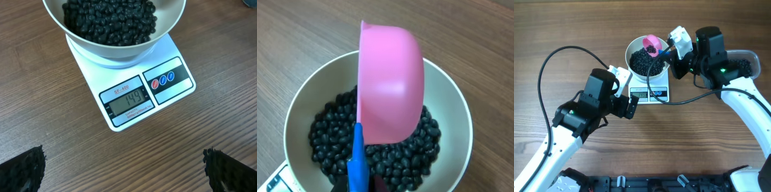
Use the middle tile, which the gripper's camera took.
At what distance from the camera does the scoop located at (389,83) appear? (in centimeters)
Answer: I'd say 10.9 cm.
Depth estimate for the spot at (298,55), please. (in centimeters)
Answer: Somewhere near 38.1 cm.
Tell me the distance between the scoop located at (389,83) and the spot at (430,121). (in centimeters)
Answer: My estimate is 15.7 cm.
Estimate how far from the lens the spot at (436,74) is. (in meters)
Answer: Approximately 0.229 m.
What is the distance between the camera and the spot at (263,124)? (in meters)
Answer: Estimated at 0.321 m.
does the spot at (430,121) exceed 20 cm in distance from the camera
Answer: yes
